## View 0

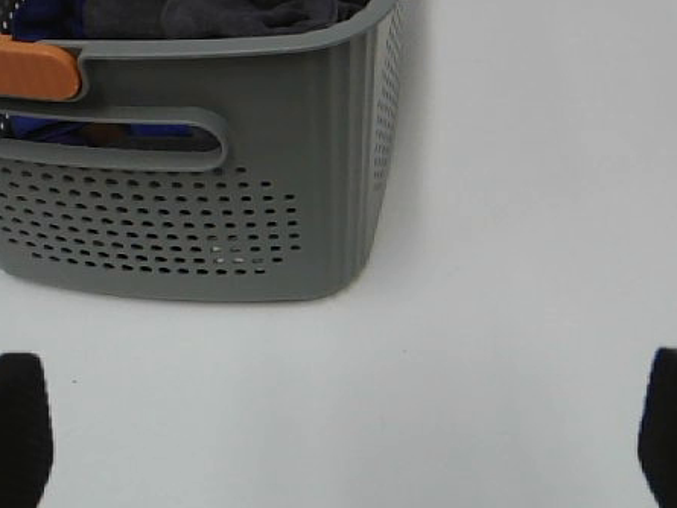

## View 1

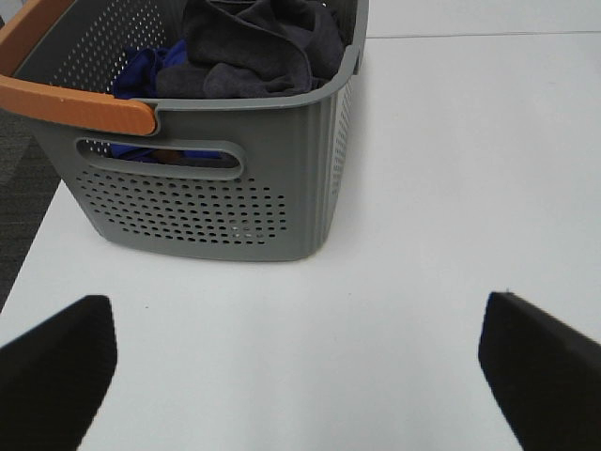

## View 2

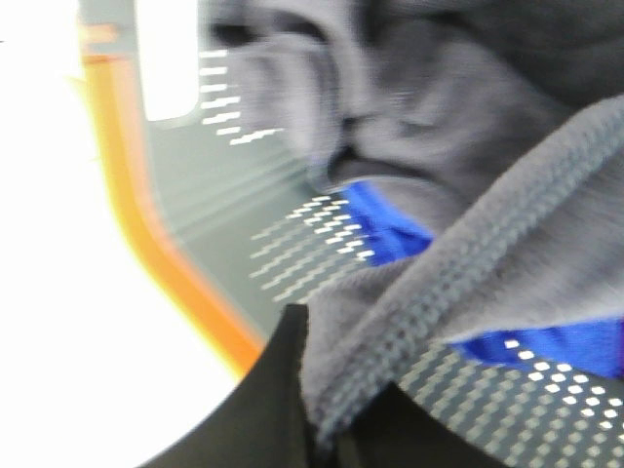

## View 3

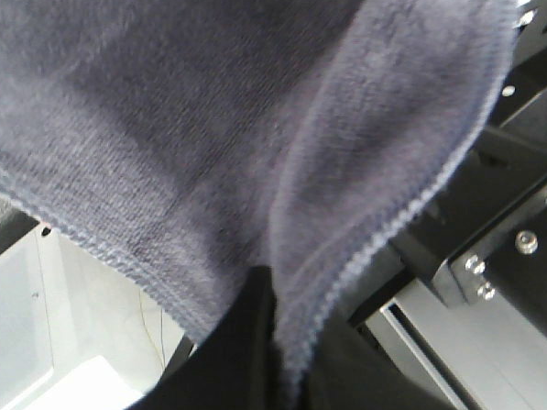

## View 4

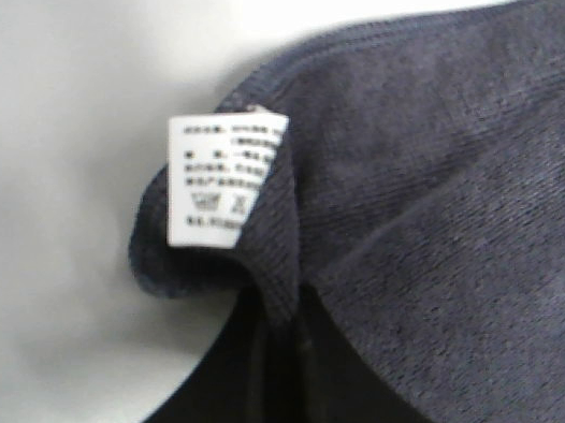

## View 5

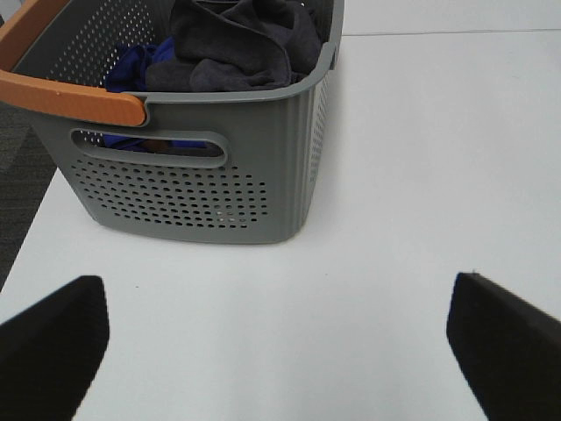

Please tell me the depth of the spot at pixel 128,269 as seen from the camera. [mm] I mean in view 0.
That's 413 mm.
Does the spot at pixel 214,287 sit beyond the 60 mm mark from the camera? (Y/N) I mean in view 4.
Y
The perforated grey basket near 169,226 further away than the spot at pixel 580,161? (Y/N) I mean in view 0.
N
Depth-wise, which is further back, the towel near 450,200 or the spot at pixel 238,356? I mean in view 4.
The towel near 450,200 is more distant.
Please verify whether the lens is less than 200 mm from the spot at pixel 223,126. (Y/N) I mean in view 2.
N
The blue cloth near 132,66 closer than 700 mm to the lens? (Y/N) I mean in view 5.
Y
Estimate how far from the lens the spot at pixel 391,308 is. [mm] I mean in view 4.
Somewhere near 138 mm.
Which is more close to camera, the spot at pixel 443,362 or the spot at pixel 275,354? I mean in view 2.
The spot at pixel 275,354.
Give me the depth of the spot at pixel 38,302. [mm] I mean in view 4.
Depth: 108 mm.
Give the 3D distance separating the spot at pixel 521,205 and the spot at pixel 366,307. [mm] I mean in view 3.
Approximately 159 mm.
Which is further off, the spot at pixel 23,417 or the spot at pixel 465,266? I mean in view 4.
I think the spot at pixel 465,266.
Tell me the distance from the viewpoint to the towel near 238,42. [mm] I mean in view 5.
Its depth is about 451 mm.
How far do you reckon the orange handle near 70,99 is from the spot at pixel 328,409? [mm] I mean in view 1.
That's roughly 278 mm.
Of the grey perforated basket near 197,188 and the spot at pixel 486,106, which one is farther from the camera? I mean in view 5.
The spot at pixel 486,106, by depth.
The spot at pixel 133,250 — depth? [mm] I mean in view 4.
About 114 mm.
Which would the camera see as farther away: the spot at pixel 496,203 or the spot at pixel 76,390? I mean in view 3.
Probably the spot at pixel 76,390.
